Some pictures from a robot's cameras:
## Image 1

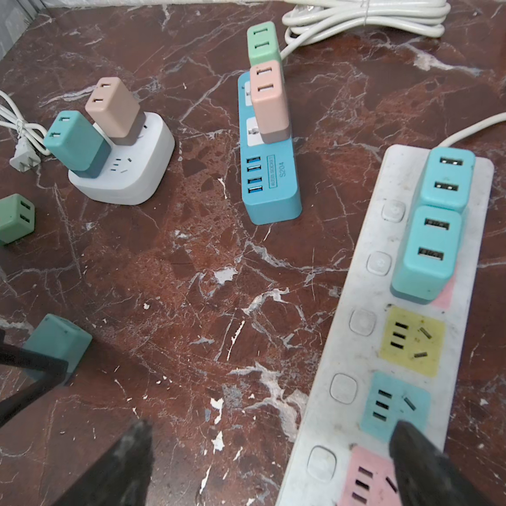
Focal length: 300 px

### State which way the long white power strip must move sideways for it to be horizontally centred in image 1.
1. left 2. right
1

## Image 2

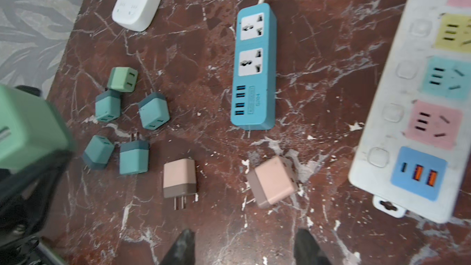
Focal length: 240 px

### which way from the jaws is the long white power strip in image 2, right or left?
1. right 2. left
1

